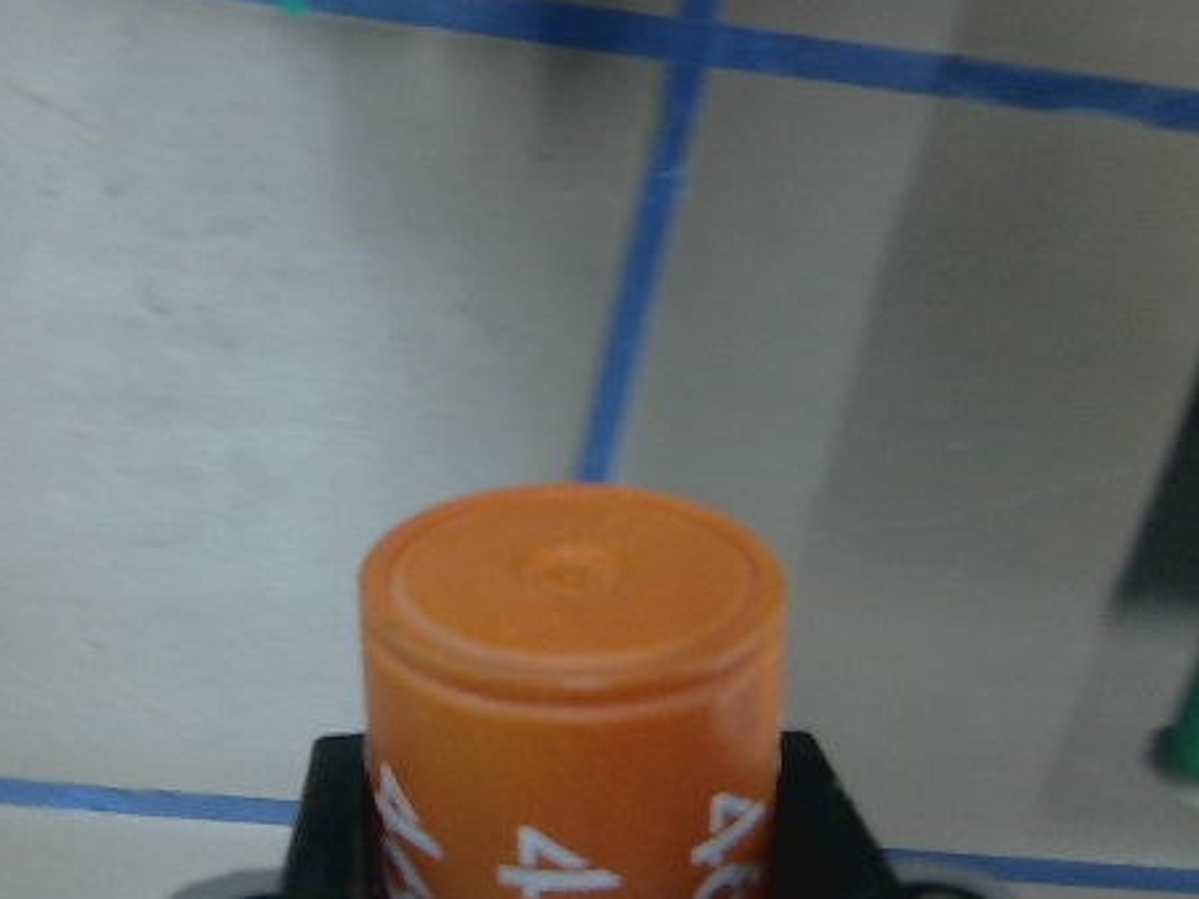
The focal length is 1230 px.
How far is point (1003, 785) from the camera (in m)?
0.38
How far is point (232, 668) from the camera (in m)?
0.36
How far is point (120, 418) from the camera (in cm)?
32.7
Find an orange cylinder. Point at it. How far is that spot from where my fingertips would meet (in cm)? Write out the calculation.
Where the fingertips would meet: pixel (560, 803), depth ~ 16.0 cm
Orange cylinder: pixel (572, 642), depth ~ 12.0 cm
Ahead = object depth - fingertip depth = 12.0 - 16.0 = -4.0 cm
Right of the fingertips ~ -0.2 cm
Down from the fingertips ~ -3.0 cm
Distance = sqrt(ahead**2 + right**2 + down**2) = sqrt((-4.0)**2 + (-0.2)**2 + (-3.0)**2) = 5.0 cm
